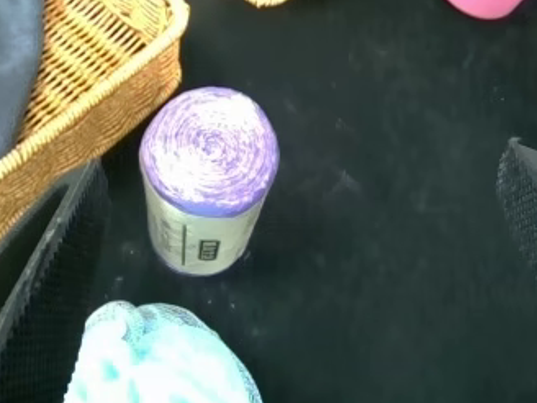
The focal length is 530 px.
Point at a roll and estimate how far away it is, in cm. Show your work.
Position in the image: (210, 156)
Edges: (145, 188), (275, 172)
Size in the image = sqrt((275 - 145)^2 + (188 - 172)^2) = 131 px
Physical size ≈ 5.9 cm
Distance = focal length * physical size / size in the image = 530 * 5.9 / 131 = 23.9 cm
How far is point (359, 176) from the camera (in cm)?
37.4
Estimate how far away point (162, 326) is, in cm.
24.9
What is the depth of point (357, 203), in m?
0.364
